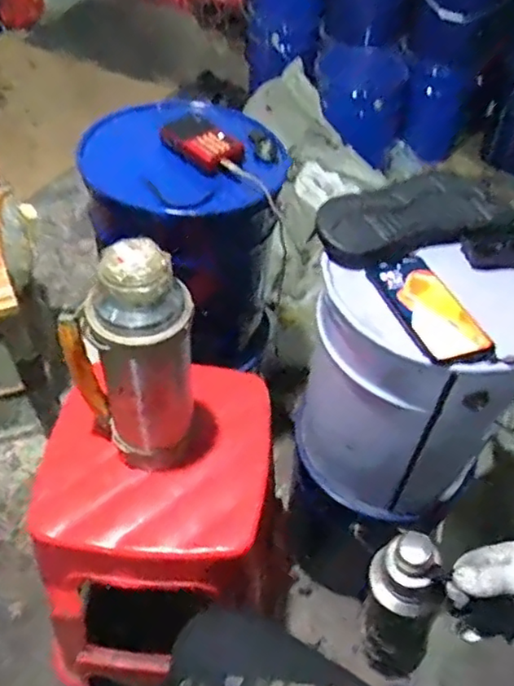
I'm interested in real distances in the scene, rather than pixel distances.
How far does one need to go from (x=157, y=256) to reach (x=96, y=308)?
8.3 cm

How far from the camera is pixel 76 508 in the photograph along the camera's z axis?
778 millimetres

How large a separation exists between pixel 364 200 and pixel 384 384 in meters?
0.23

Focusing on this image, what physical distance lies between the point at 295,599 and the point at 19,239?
809 millimetres

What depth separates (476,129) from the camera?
6.915 ft

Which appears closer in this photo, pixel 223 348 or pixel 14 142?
pixel 223 348

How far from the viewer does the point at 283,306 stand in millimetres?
1555

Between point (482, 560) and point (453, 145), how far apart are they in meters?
1.94

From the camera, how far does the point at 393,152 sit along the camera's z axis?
216.2 centimetres

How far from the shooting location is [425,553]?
62.4 cm

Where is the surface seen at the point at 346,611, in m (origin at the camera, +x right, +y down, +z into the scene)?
(0.165, 0.491, 1.130)

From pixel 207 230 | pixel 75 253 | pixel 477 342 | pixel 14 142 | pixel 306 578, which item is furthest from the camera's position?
pixel 14 142

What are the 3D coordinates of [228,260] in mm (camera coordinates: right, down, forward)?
(-51, -148, 1079)

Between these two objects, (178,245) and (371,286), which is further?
(178,245)

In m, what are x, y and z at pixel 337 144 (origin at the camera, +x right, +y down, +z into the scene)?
(0.246, -0.604, 1.817)

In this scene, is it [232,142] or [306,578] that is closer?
[232,142]

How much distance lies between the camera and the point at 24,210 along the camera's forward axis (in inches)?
45.81

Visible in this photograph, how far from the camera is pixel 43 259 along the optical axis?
5.675ft

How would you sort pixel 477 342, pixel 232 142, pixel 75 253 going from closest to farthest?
pixel 477 342 → pixel 232 142 → pixel 75 253

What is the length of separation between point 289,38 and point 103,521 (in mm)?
1844

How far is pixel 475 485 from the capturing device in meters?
1.34

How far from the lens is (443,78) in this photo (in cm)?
204.4

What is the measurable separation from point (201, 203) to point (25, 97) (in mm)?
1704
